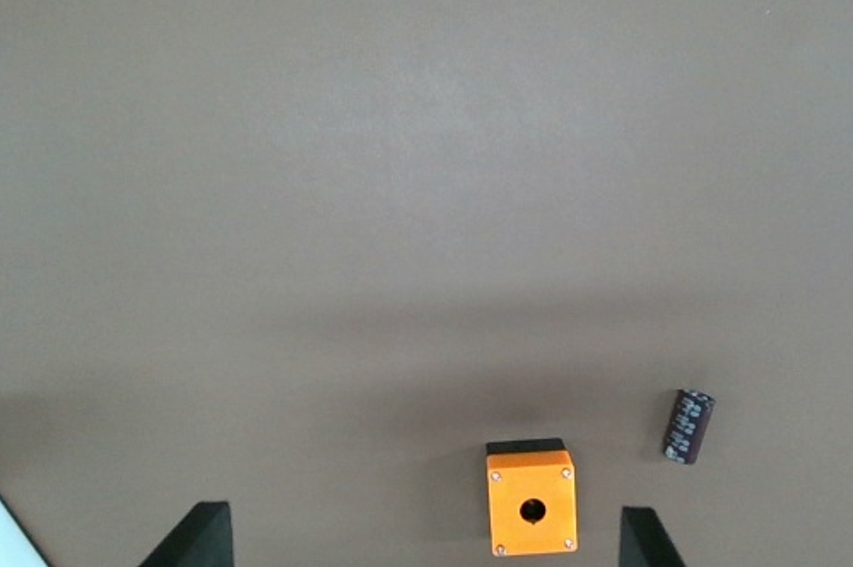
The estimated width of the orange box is 0.072 m.
